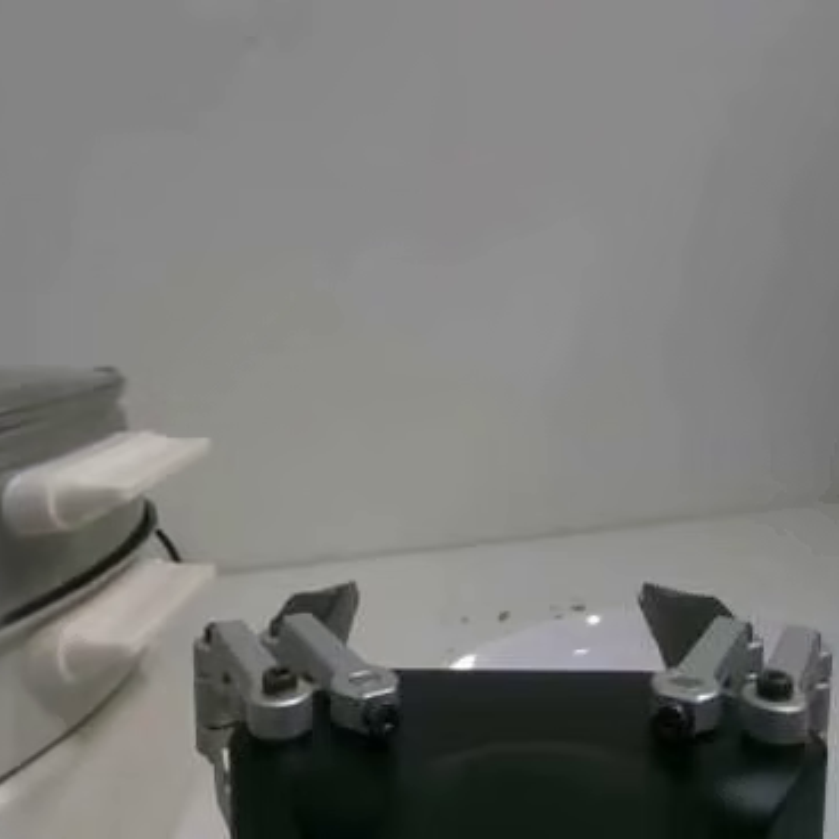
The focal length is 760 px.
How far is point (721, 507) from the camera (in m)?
0.715
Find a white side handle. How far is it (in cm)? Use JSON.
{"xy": [76, 489], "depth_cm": 26.2}
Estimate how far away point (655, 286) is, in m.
0.665
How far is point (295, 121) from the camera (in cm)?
61.8
